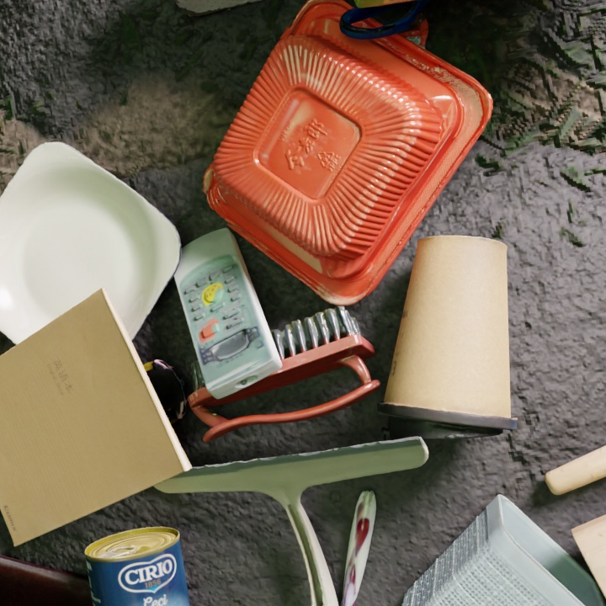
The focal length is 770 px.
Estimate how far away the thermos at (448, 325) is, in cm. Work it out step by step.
Opposite edges: (448, 235), (448, 438)
Physical size across the view ~ 14.1 cm
Size in pixels = 438 - 235 = 203 px
Distance from the camera = focal length * physical size / size in pixels = 770 * 14.1 / 203 = 53.5 cm
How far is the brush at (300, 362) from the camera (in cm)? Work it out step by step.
Opposite edges: (191, 410), (372, 345)
Physical size across the view ~ 14.4 cm
Size in pixels = sqrt((372 - 191)**2 + (410 - 345)**2) = 192 px
Distance from the camera = focal length * physical size / size in pixels = 770 * 14.4 / 192 = 57.8 cm
